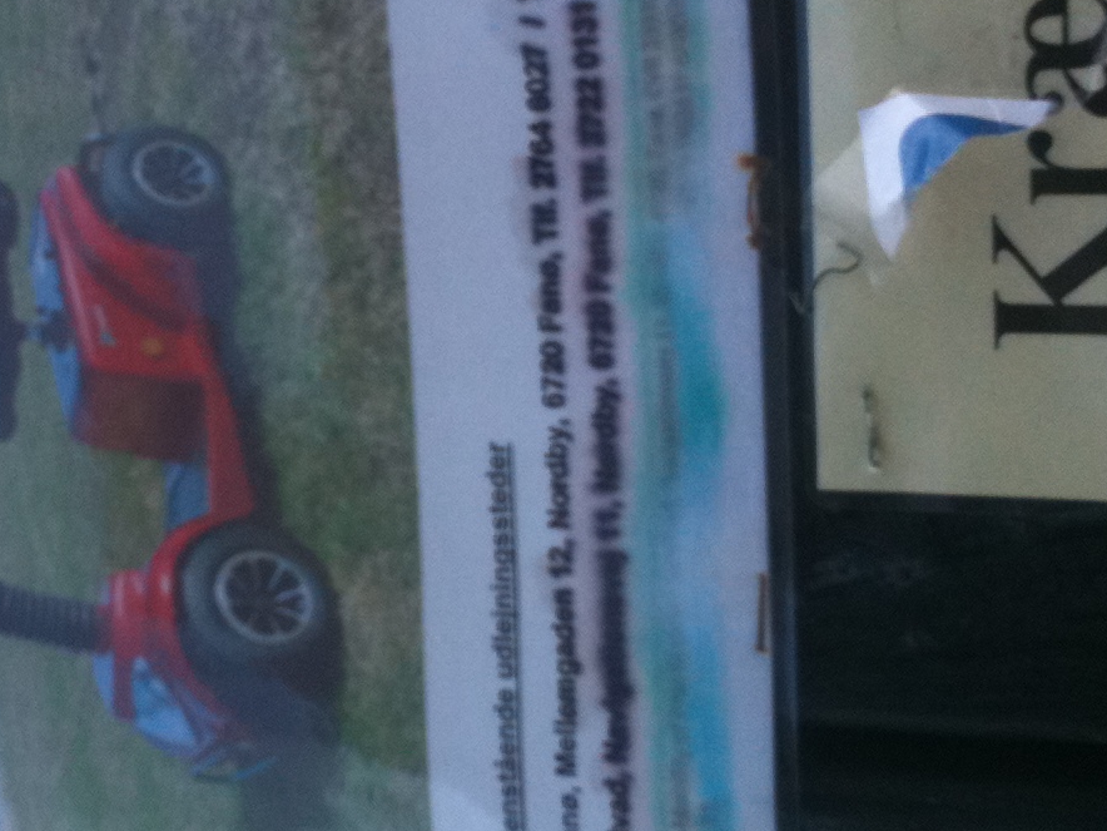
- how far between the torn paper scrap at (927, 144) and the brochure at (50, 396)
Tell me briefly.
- Roughly 6.9 in.
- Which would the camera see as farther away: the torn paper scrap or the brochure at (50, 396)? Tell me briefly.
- The farther one is the brochure.
